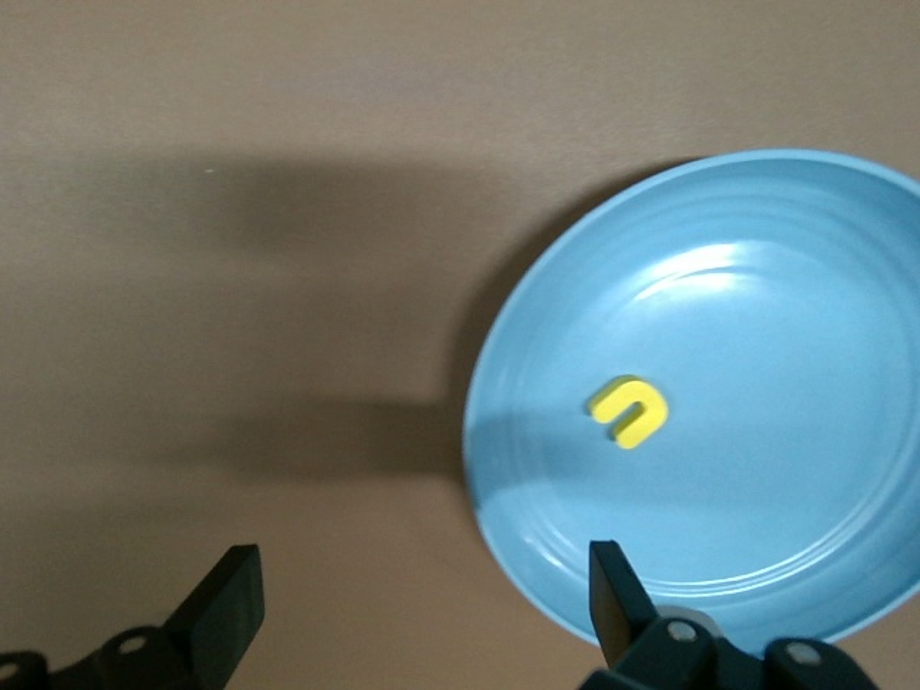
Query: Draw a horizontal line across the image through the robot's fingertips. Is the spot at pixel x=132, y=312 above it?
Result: yes
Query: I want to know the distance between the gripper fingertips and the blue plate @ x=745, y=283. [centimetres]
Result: 14
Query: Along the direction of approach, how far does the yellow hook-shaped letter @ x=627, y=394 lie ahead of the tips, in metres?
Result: 0.04
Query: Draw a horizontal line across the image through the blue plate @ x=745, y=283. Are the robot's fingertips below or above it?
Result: below
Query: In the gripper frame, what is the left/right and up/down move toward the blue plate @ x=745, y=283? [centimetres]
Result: 11 to the right / 8 up
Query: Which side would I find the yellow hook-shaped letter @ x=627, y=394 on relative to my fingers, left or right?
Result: right
